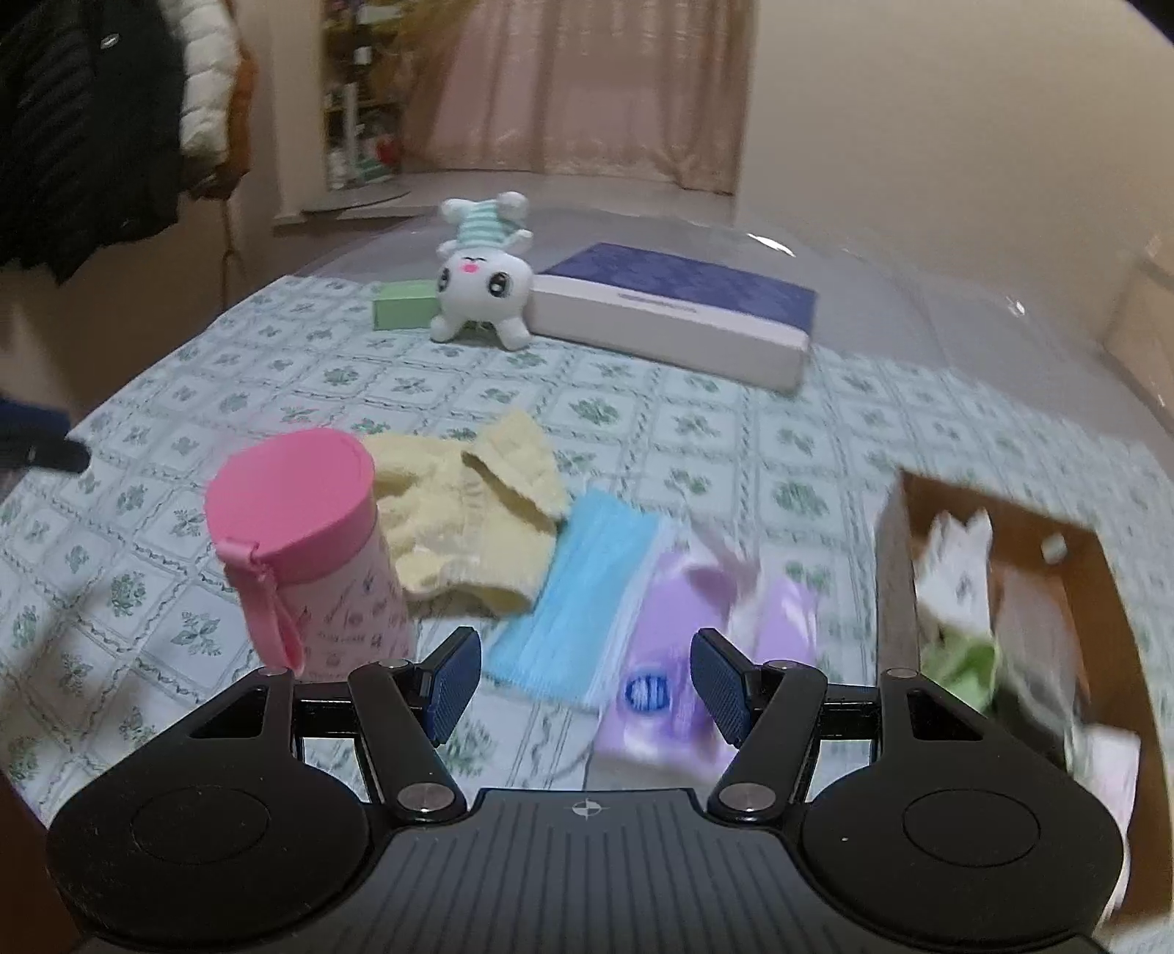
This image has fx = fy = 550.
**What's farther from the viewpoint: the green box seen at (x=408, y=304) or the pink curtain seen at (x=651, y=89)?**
The pink curtain is further.

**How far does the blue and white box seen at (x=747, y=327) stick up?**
It stands 57 mm high.

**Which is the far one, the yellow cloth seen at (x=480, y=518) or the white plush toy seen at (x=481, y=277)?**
The white plush toy is farther.

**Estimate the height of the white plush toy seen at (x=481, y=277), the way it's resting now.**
It's 159 mm tall.

